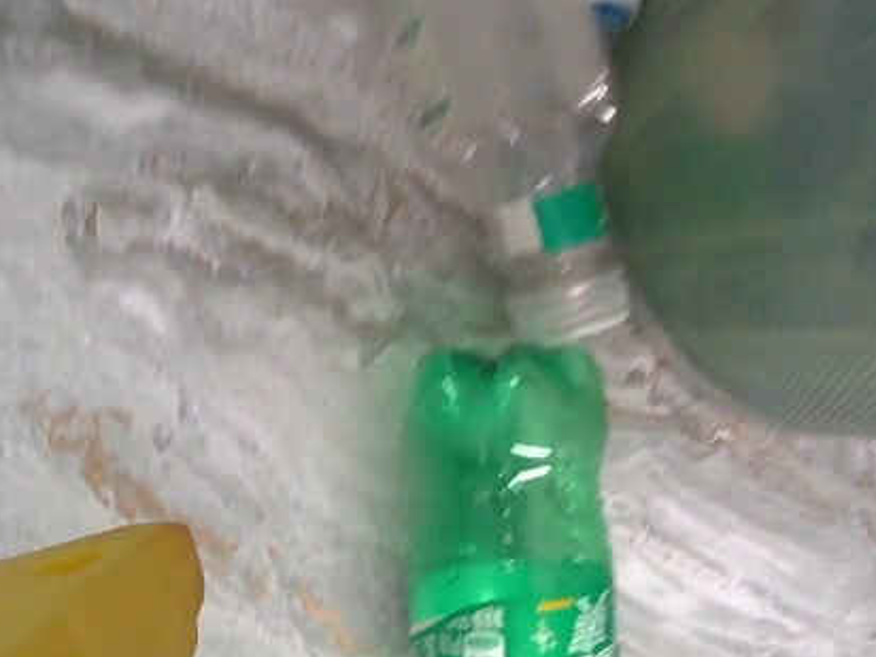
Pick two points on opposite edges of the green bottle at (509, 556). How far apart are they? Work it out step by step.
True span ≈ 5.7 cm
Opposite edges: (411, 559), (608, 553)
Apparent span = sqrt((608 - 411)^2 + (559 - 553)^2) = 197 px
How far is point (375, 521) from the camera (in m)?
0.264
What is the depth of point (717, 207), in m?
0.251
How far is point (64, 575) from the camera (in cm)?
7.6
